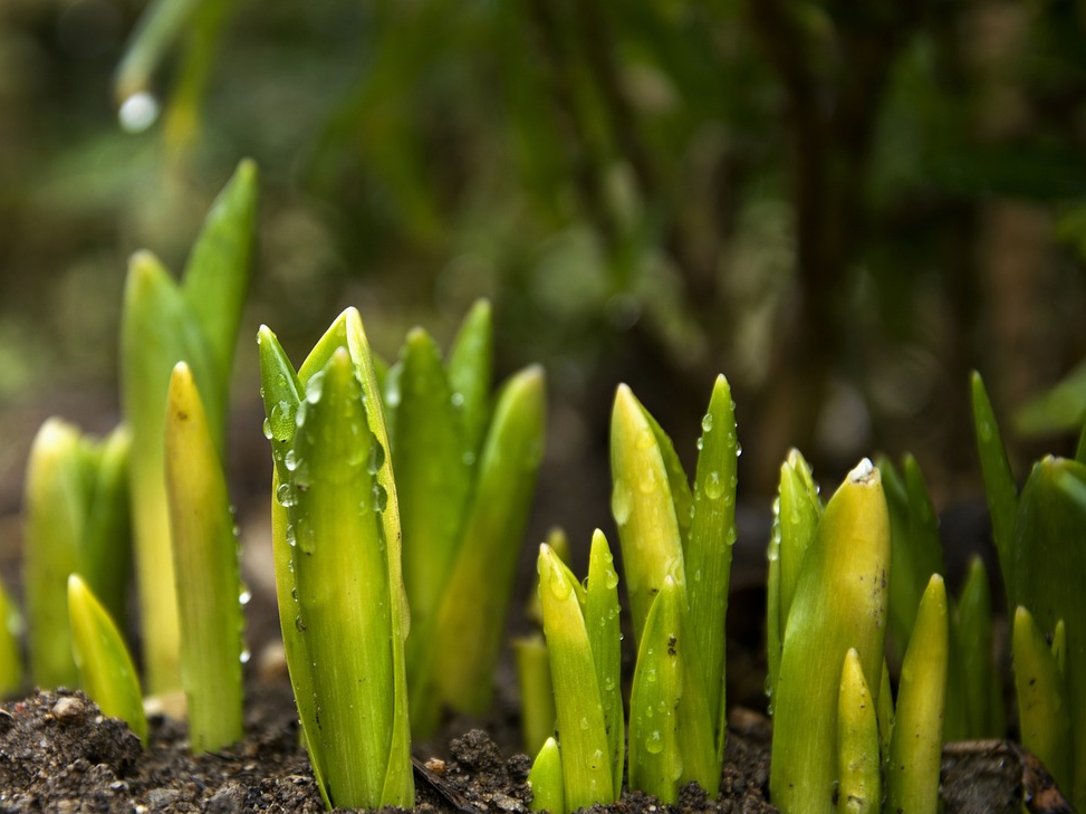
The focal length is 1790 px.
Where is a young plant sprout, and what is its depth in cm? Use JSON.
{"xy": [146, 383], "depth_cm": 33.2}
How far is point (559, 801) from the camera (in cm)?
28.0
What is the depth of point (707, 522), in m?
0.281
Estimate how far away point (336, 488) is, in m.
0.261
